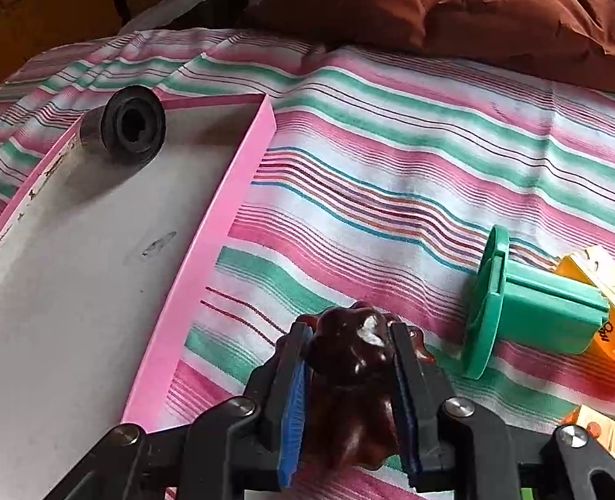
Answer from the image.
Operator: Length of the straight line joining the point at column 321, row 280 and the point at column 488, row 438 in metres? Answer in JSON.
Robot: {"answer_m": 0.131}
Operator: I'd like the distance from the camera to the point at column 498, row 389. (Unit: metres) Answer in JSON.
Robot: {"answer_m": 0.146}
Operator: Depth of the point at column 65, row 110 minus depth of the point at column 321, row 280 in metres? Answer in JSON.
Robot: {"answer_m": 0.199}
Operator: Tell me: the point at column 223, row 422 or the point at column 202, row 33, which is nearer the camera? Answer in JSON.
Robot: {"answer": "point at column 223, row 422"}
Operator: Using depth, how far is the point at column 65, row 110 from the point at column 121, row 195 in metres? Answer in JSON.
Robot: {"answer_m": 0.258}
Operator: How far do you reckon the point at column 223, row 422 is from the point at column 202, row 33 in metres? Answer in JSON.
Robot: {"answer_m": 0.495}
